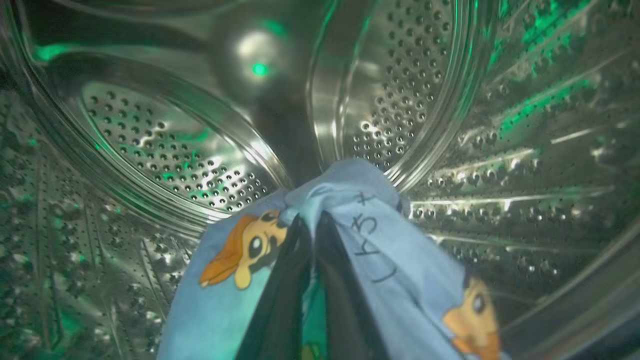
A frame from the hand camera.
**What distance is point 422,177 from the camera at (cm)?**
The camera is 31.3cm from point 422,177.

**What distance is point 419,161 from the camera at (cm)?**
The camera is 31.1cm from point 419,161.

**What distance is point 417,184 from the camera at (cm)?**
The camera is 31.6cm from point 417,184.

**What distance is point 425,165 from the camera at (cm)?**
The camera is 31.0cm from point 425,165.

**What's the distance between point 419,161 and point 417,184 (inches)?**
It's about 1.2in.

